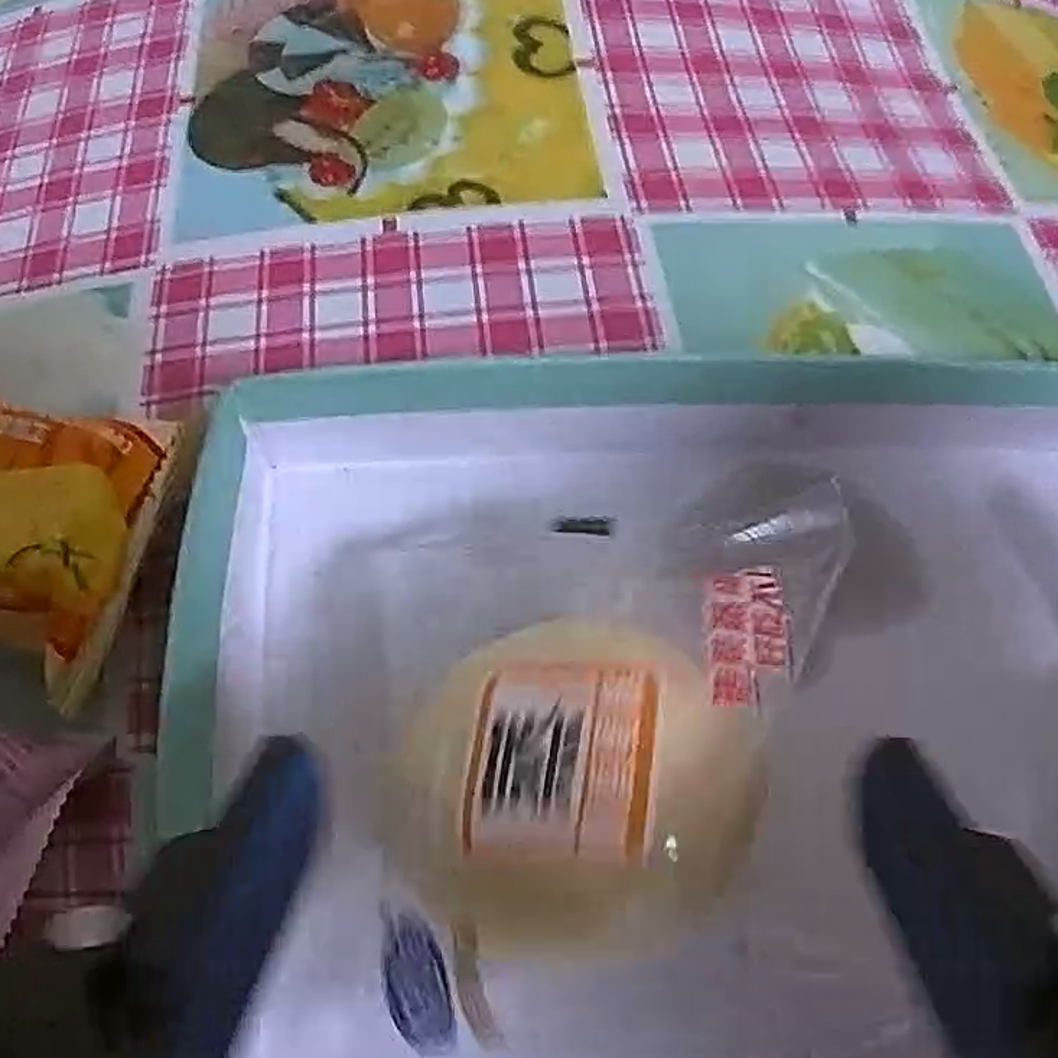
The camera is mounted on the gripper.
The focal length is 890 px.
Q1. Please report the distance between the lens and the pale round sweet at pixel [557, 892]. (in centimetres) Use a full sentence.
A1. From the viewpoint of this photo, the pale round sweet at pixel [557, 892] is 10.7 cm away.

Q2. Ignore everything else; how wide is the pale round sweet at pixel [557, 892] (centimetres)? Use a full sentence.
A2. From the image, the width of the pale round sweet at pixel [557, 892] is estimated at 5.0 cm.

